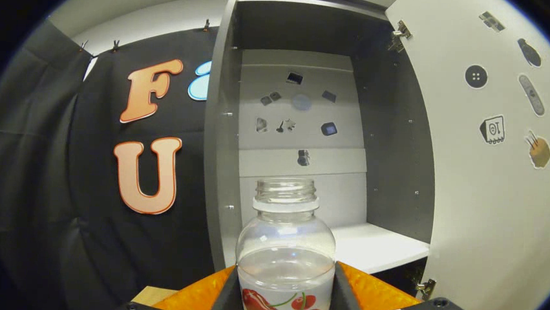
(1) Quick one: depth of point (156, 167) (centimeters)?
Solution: Estimated at 68.5 cm.
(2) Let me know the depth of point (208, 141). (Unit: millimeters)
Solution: Roughly 224 mm.
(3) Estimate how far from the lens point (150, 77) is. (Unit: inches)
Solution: 30.1 in, roughly.
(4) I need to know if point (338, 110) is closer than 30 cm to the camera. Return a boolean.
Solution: false
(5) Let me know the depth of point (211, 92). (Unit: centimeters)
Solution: 23.4 cm or so.
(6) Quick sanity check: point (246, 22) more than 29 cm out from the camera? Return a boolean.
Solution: true
